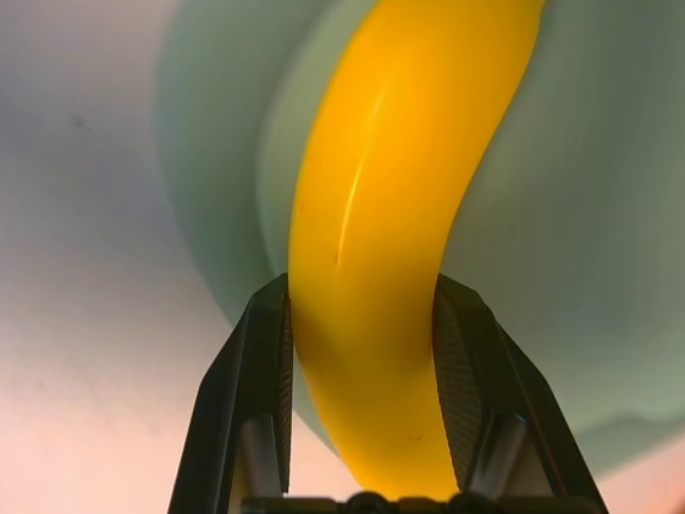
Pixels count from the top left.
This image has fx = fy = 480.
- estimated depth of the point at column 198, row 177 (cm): 13.1
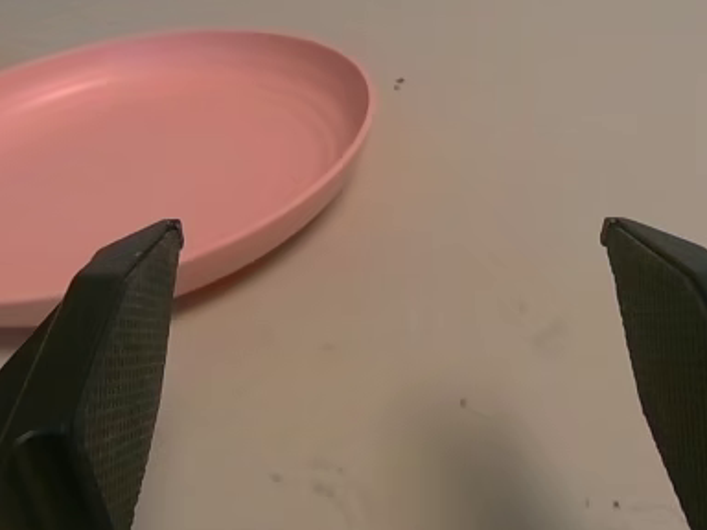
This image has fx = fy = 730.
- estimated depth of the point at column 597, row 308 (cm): 20.6
